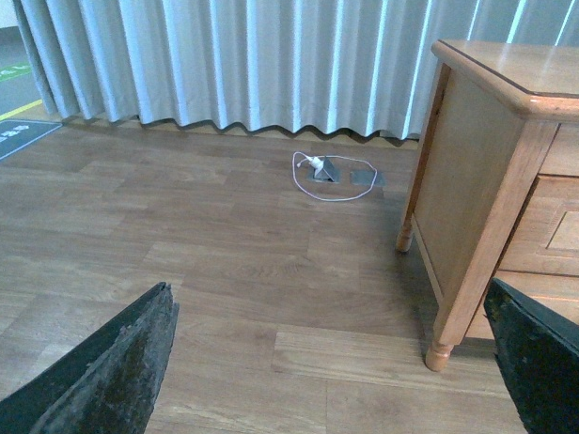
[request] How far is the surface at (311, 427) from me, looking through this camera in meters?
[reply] 0.61 m
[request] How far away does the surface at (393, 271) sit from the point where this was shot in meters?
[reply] 0.96 m
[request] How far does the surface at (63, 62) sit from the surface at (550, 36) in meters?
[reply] 1.94 m
